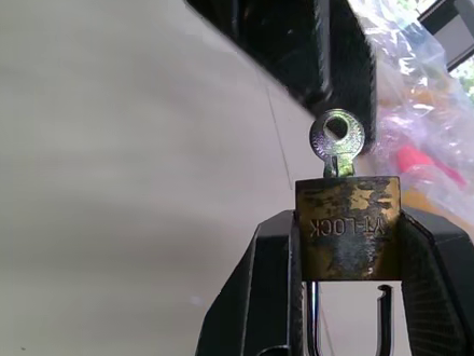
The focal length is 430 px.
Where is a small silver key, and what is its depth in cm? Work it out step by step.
Position in the image: (336, 140)
Endpoints: (310, 142), (363, 142)
Size in the image = 363 - 310 = 53 px
Real size ≈ 1.2 cm
Distance from the camera = focal length * real size / size in the image = 430 * 1.2 / 53 = 9.7 cm
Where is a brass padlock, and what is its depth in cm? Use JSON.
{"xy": [348, 227], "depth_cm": 9.3}
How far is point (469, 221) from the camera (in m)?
0.427
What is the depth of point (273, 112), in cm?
40.2
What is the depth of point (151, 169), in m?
0.262
